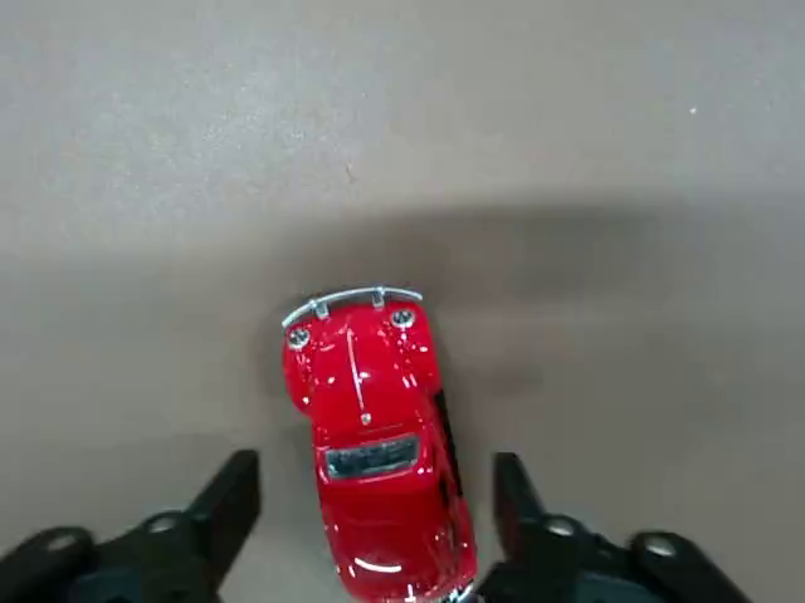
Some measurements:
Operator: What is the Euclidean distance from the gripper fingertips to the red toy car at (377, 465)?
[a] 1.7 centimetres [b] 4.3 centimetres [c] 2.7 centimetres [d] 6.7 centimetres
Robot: [c]
